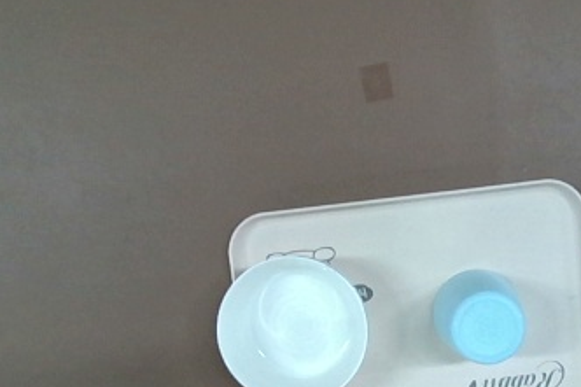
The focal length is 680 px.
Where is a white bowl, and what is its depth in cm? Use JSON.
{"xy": [291, 314], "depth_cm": 57.3}
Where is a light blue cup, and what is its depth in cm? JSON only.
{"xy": [476, 310], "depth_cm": 50.3}
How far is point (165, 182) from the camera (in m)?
0.578
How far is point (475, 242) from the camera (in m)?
0.580
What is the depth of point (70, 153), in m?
0.576
